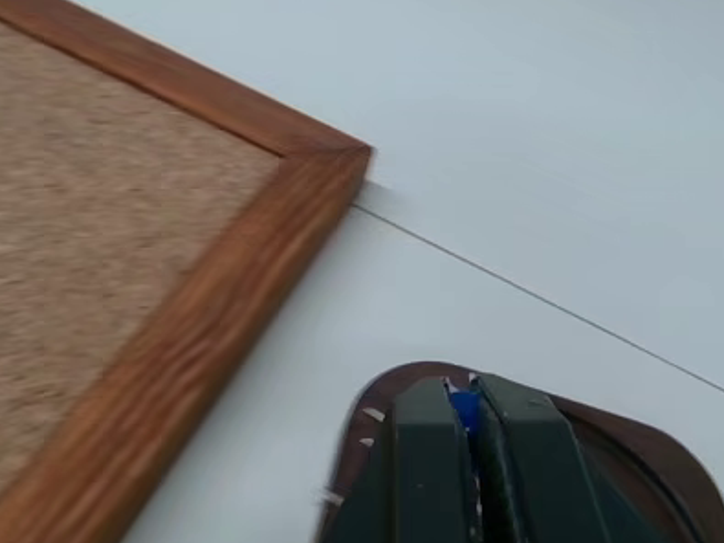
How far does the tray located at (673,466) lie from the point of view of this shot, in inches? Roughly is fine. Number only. 6
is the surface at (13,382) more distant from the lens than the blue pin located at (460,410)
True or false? true
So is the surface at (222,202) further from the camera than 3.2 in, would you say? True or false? true
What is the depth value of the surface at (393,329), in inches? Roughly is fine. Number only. 7
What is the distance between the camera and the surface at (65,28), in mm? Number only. 207
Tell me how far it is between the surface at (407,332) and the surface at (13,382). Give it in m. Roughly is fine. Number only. 0.09
